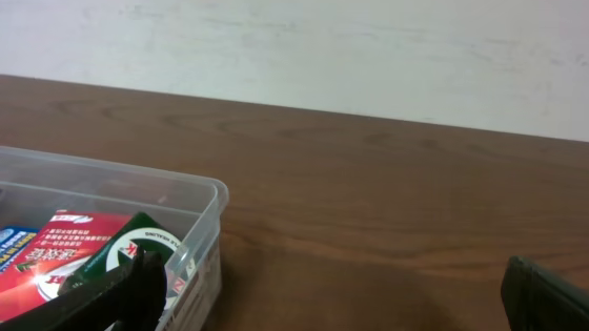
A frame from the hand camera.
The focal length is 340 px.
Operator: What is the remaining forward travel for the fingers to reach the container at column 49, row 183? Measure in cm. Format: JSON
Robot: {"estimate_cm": 16.1}
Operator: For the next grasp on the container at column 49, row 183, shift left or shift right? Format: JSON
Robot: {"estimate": "left"}
